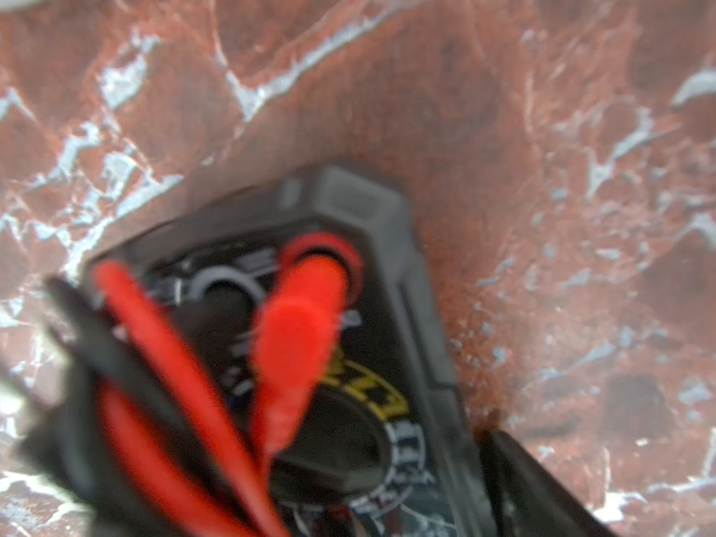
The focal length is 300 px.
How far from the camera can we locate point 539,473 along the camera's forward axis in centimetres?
7.3

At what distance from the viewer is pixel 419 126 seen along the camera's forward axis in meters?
0.065

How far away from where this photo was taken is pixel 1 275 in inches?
3.47

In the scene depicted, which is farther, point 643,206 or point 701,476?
point 701,476

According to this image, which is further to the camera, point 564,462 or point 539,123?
point 564,462

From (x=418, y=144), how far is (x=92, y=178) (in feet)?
0.262

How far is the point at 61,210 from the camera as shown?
0.259ft

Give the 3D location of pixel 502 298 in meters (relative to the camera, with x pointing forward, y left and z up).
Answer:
(0.078, -0.037, -0.007)

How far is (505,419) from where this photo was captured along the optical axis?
0.092 metres

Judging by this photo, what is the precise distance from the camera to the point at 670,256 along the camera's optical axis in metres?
0.070

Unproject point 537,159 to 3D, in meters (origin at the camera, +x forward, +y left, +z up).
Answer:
(0.065, -0.039, 0.022)

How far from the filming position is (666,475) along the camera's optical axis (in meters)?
0.095

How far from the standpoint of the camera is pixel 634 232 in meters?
0.069

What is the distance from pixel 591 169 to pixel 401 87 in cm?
4.4

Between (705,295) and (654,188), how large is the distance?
0.031m

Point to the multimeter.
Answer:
[384, 223]

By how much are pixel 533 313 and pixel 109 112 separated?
0.367ft
